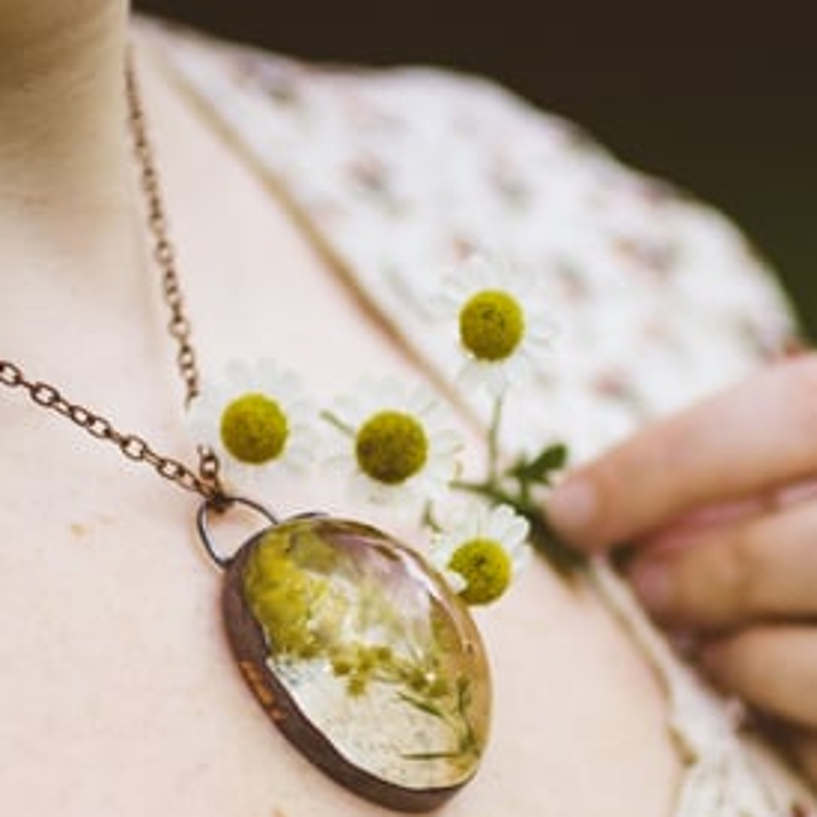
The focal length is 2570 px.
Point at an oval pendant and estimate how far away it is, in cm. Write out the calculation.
Pixel: (362, 657)
Endpoints: (260, 532), (460, 785)
Size in the image = √((460 − 260)² + (785 − 532)²) = 323 px
Real size ≈ 3.6 cm
Distance = focal length × real size ÷ size in the image = 2570 × 3.6 ÷ 323 = 28.6 cm
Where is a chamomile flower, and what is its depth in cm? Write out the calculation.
Pixel: (496, 323)
Endpoints: (478, 254), (511, 383)
Size in the image = √((511 − 478)² + (383 − 254)²) = 133 px
Real size ≈ 1.6 cm
Distance = focal length × real size ÷ size in the image = 2570 × 1.6 ÷ 133 = 30.9 cm
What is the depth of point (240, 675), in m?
0.288
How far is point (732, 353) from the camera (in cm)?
42.4
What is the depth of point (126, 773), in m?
0.276
